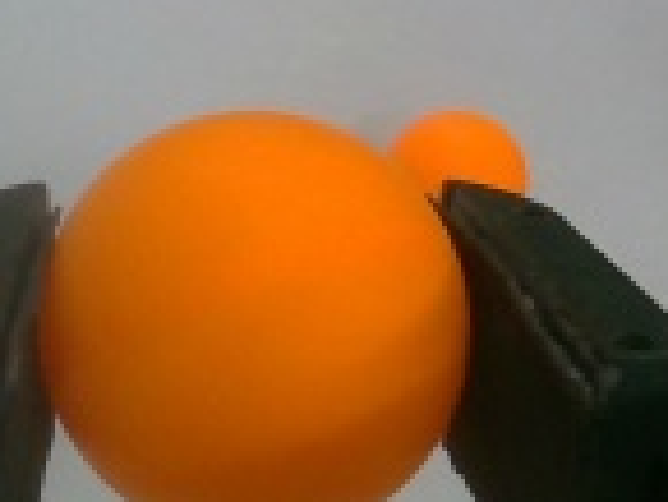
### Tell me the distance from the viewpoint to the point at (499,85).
It's 36.4 cm away.

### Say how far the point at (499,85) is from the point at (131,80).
It comes to 13.8 cm.

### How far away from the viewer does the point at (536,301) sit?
Somewhere near 7.9 cm.

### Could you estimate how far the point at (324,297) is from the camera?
Approximately 7.1 cm.

